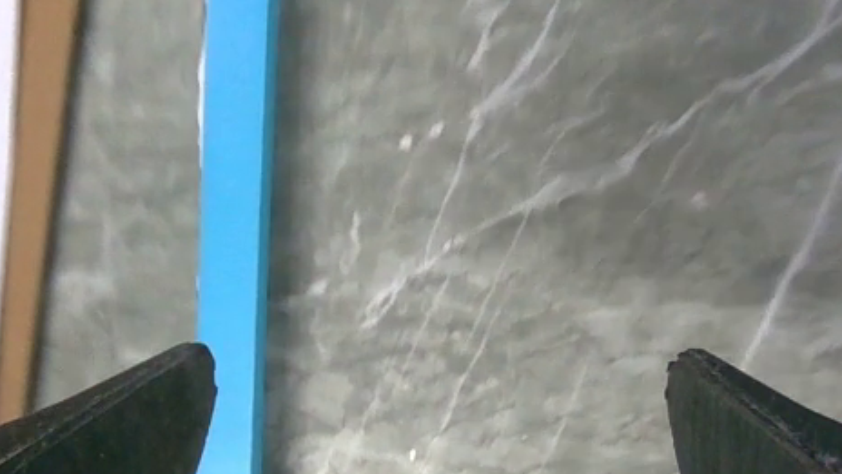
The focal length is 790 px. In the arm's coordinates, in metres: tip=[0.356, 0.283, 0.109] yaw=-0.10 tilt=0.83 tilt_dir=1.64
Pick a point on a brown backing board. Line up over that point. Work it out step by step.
Brown backing board: pixel (46, 73)
Spot straight below the gripper: (511, 308)
Offset right in the image ≈ -0.158 m
Offset up in the image ≈ 0.078 m
Image right, in the arm's axes = (cos(yaw), sin(yaw)) = (cos(-0.10), sin(-0.10)) = (0.995, -0.100)
Image up, in the arm's axes = (-sin(yaw), cos(yaw)) = (0.100, 0.995)
Move = offset right × image right + offset up × image up = -0.158 × (0.995, -0.100) + 0.078 × (0.100, 0.995) = (-0.149, 0.093) m
New position = tip + move = (0.356, 0.283) + (-0.149, 0.093) = (0.207, 0.376) m
Length of the move = √((-0.149)² + 0.093²) = 0.176 m
Lined up before moving (within 0.02 m)? 0.176 ≥ 0.02, so no
